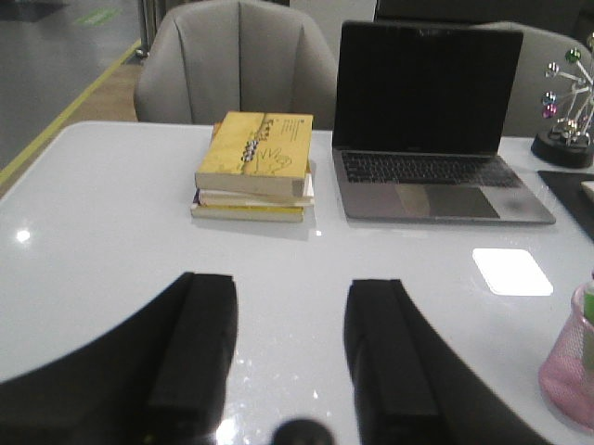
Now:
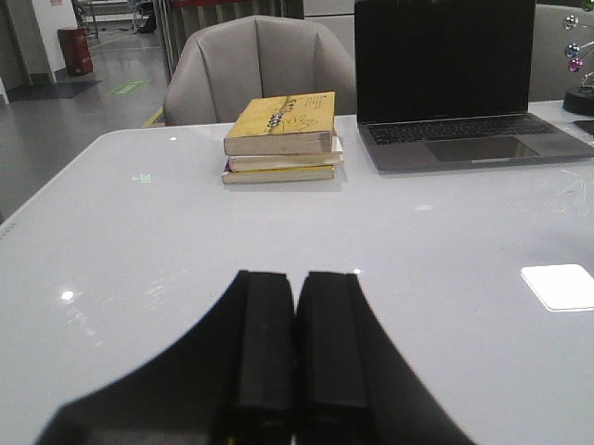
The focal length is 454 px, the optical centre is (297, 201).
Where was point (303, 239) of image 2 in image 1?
[265, 302]
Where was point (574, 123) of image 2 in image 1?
[538, 174]
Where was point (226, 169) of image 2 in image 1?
[195, 200]
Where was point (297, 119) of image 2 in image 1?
[272, 153]
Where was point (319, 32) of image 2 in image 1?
[304, 24]
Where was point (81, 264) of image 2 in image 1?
[39, 314]
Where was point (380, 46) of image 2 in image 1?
[364, 76]
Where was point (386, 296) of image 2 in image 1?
[336, 387]
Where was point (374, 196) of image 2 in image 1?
[338, 250]
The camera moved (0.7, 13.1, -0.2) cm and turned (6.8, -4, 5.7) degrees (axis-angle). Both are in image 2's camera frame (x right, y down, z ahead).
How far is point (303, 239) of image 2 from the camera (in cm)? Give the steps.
Match in image 1: (265, 302)
Lens distortion: small
With the camera's turn undone = (265, 302) rotated by (-6.8, 4, -5.7) degrees = (309, 361)
Disparity in y = 361 - 239 = 122 px
Pixels from centre = 361 - 201 = 160 px
Depth = (focal length * move down - pixels from centre * move ahead) / disparity = (454 * 13.1 - 160 * (-0.2)) / 122 = (5947.4 - (-32)) / 122 = 5979.4 / 122 = 49.0 cm
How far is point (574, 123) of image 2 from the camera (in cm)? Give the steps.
Match in image 1: (538, 174)
Lens distortion: small
With the camera's turn undone = (538, 174) rotated by (-6.8, 4, -5.7) degrees = (578, 202)
Disparity in y = 202 - 123 = 79 px
Pixels from centre = 202 - 201 = 1 px
Depth = (focal length * move down - pixels from centre * move ahead) / disparity = (454 * 13.1 - 1 * (-0.2)) / 79 = (5947.4 - (-0.2)) / 79 = 5947.6 / 79 = 75.3 cm
